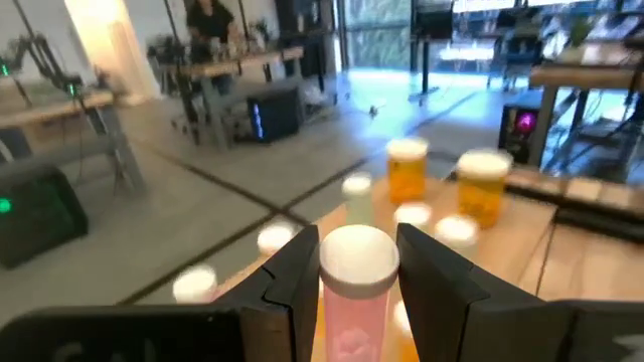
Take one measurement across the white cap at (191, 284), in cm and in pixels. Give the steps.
Physical size ≈ 2.8 cm
Endpoints: (173, 284), (216, 284)
Apparent size = 216 - 173 = 43 px
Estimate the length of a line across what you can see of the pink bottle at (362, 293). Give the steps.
Physical size ≈ 1.9 cm
Endpoints: (324, 293), (387, 293)
Apparent size = 387 - 324 = 63 px
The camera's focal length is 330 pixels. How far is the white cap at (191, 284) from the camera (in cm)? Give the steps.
Distance from the camera = focal length * physical size / apparent size = 330 * 2.8 / 43 = 21.5 cm
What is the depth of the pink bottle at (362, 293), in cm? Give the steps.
Distance from the camera = focal length * physical size / apparent size = 330 * 1.9 / 63 = 10.0 cm
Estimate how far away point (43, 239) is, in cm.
207.6
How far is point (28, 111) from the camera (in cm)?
200.0
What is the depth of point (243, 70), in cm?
313.4
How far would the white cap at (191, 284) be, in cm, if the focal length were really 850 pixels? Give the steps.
Distance from the camera = focal length * physical size / apparent size = 850 * 2.8 / 43 = 55.3 cm
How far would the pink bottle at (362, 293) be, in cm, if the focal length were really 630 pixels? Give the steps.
Distance from the camera = focal length * physical size / apparent size = 630 * 1.9 / 63 = 19.0 cm
